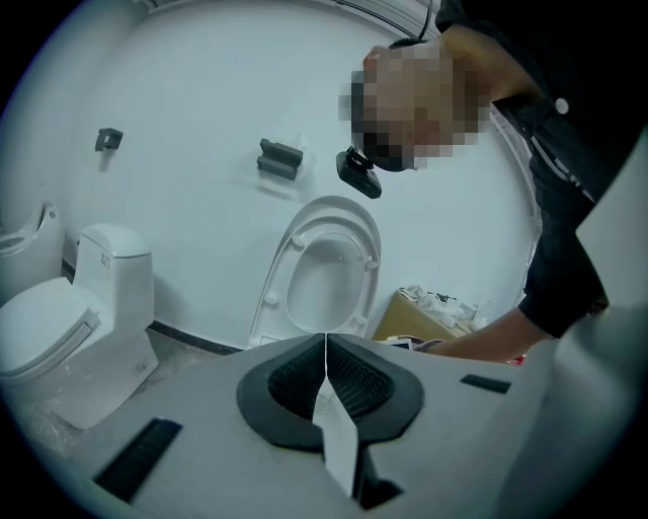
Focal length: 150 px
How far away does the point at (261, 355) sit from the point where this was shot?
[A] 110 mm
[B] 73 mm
[B] 73 mm

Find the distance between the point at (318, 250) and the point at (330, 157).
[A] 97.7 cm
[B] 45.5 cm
[B] 45.5 cm

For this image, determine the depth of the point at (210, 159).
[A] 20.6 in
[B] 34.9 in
[A] 20.6 in

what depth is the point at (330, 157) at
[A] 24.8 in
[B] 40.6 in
[A] 24.8 in

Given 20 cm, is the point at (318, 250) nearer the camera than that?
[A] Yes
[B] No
[B] No

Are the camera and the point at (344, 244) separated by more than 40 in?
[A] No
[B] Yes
[A] No

